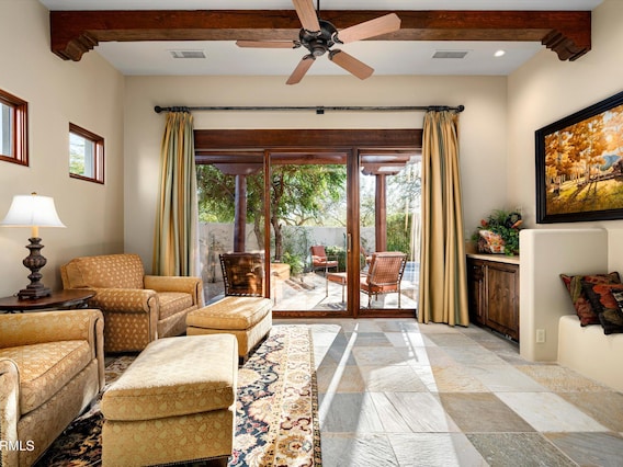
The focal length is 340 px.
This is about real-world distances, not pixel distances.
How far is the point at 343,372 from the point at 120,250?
11.1 feet

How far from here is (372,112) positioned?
463 cm

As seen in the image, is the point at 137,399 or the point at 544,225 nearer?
the point at 137,399

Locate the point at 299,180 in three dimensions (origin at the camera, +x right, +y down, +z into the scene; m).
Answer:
(-0.16, -0.73, 4.74)

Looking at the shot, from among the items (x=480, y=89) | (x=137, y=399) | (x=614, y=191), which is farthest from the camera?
(x=480, y=89)

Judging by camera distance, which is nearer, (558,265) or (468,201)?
(558,265)

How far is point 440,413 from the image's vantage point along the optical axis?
2.24 meters

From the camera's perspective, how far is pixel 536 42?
12.4 feet

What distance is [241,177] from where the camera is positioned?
476 cm

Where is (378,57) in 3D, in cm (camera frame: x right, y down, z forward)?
(80, -210, 412)

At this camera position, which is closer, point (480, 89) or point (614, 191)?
point (614, 191)

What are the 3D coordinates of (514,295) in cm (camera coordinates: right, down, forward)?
(210, 64, 358)

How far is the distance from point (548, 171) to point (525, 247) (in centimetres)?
116

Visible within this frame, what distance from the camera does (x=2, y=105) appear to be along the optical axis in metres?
2.80

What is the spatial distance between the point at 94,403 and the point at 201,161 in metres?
3.19

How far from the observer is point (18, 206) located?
2485 mm

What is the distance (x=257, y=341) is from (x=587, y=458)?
8.20 ft

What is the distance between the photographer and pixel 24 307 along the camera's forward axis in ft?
7.80

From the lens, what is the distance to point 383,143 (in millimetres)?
4654

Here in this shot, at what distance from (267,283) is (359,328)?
4.48 feet

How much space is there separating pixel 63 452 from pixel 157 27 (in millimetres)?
3420

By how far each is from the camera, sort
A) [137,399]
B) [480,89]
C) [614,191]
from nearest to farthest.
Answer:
[137,399], [614,191], [480,89]

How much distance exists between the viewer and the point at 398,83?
15.2 ft
